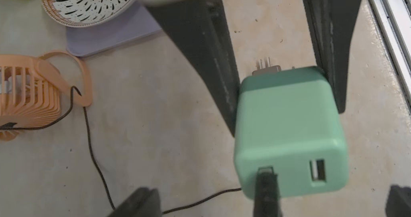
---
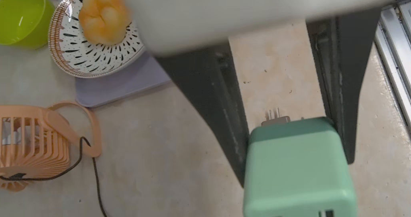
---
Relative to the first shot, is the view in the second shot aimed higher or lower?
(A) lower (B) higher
B
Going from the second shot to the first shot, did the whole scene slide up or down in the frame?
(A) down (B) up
B
